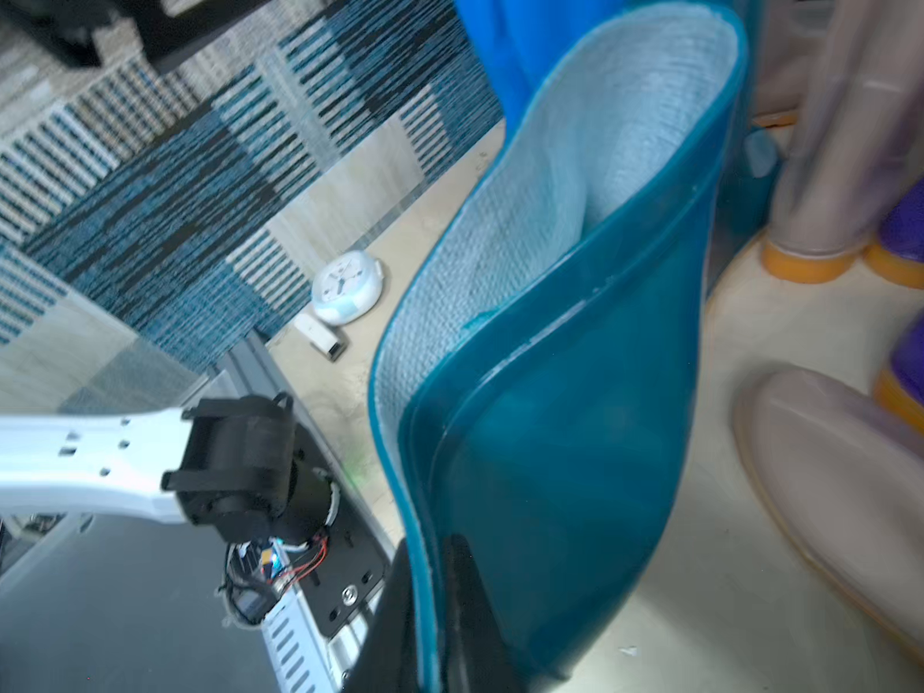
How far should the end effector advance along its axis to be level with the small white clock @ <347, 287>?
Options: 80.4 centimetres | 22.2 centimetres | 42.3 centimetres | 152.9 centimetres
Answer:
42.3 centimetres
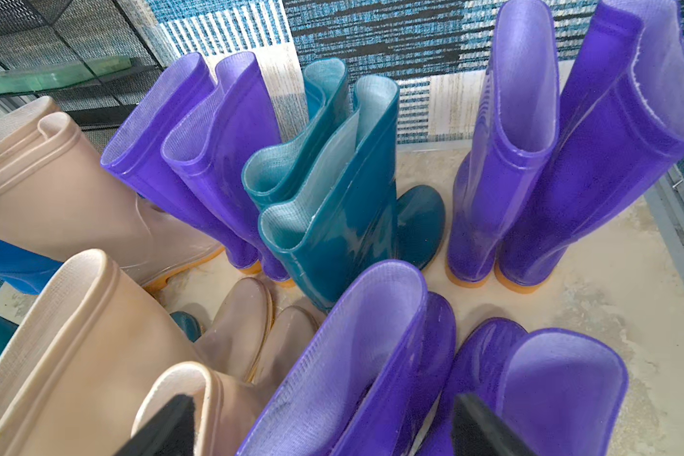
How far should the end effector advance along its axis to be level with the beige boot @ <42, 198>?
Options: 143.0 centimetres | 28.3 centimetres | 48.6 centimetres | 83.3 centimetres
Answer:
28.3 centimetres
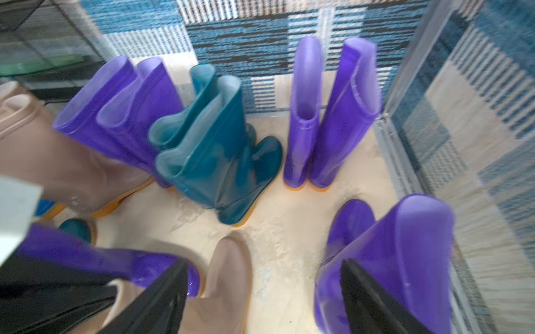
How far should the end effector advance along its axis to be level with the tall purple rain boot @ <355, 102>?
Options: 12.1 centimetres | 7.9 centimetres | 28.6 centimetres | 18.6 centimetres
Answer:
18.6 centimetres
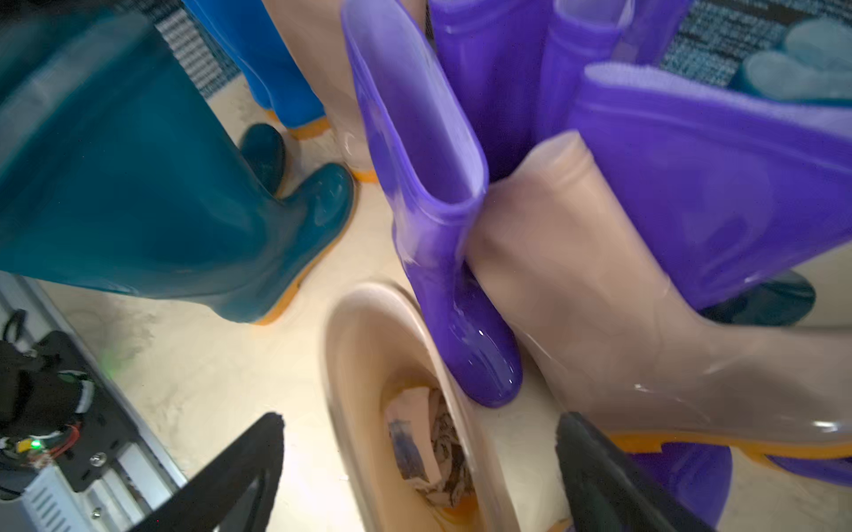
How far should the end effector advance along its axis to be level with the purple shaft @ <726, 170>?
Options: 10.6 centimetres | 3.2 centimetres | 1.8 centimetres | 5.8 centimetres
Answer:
10.6 centimetres
